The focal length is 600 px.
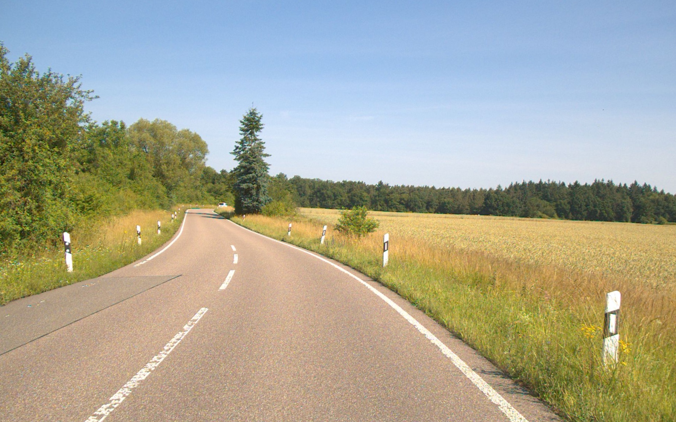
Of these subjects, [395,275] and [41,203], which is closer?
[395,275]

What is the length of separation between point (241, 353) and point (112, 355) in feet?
4.56

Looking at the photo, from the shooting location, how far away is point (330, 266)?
16.8m

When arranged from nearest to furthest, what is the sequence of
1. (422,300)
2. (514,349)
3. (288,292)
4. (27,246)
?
(514,349) → (422,300) → (288,292) → (27,246)

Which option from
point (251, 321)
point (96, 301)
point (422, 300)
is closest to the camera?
point (251, 321)

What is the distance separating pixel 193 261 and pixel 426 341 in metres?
12.6

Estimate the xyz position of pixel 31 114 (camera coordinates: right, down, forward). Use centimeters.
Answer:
(-958, -287, 1880)

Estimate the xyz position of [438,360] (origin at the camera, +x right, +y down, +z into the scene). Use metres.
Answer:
(1.04, 1.48, 6.18)

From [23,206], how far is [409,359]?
1537 cm

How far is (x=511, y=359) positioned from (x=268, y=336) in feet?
10.1

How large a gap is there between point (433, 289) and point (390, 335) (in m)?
3.90

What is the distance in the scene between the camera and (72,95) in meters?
19.8

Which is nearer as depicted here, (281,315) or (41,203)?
(281,315)

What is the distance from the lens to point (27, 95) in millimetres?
19021

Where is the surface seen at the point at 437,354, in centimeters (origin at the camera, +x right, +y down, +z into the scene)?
(107, 149, 645)

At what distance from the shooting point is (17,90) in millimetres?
18740

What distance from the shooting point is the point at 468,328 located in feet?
24.2

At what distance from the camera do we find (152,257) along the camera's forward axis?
20.6m

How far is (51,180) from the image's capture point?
20006 mm

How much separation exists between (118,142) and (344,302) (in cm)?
7015

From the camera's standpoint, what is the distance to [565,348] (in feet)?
18.8

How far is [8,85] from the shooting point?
19.5m

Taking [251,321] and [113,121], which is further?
[113,121]
